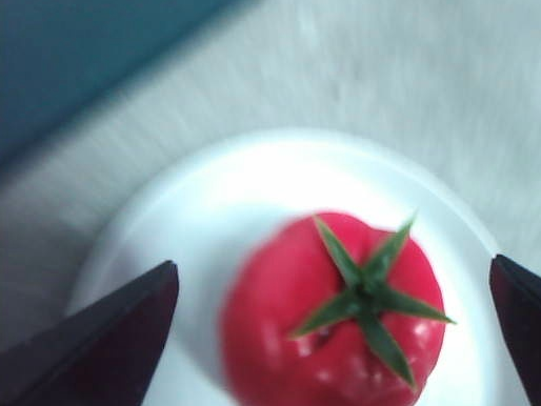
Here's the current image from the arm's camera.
[request] What is the lateral distance, with direction, from the gripper tips to the tomato near x=297, y=352? Give it in cm.
[reply] left 1.3
[request] I need to line up with the white plate near x=200, y=216. How far sideways? Give it in cm.
[reply] left 6.2
[request] Along the tool's pointing axis, how far past the tip is the tomato near x=297, y=352? Give it in cm.
[reply] 1.0
[request] To center the gripper's aim on the tomato near x=297, y=352, which vertical direction in the camera picture?
[reply] down
[request] How far ahead along the tool axis is the white plate near x=200, y=216 from the TCP? Give it in cm.
[reply] 8.7
